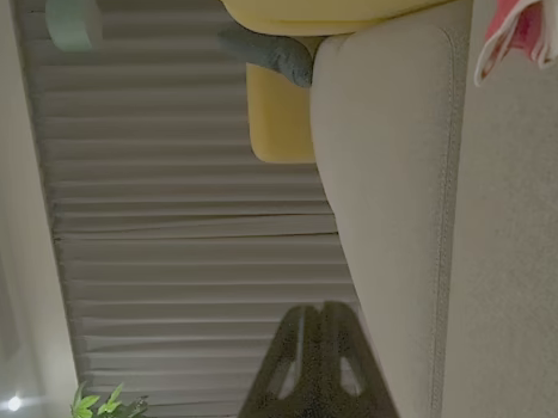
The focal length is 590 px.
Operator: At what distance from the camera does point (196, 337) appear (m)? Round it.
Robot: 4.22 m.
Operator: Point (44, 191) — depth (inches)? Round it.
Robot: 157 in.
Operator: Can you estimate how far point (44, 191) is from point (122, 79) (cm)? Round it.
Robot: 91 cm.
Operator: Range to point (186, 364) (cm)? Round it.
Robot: 428 cm.
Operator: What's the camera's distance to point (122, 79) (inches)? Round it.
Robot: 150 in.
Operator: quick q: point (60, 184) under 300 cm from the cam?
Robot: No.
